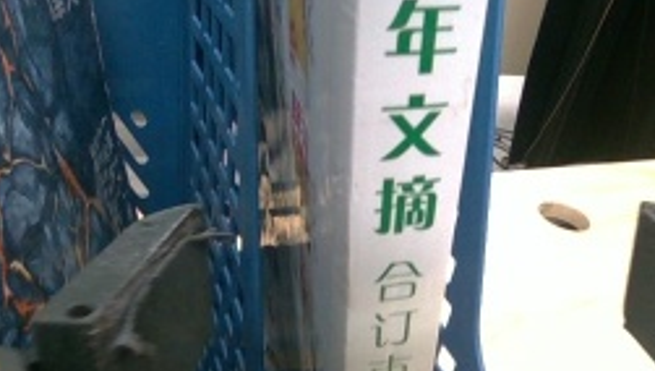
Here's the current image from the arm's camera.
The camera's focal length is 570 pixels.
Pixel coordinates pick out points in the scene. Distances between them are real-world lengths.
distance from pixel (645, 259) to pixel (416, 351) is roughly 40 millimetres
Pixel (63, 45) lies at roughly 184 millimetres from the camera.
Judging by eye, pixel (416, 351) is 93 millimetres from the camera.
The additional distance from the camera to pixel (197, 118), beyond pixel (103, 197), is 31 millimetres.
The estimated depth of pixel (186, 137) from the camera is 266 millimetres.
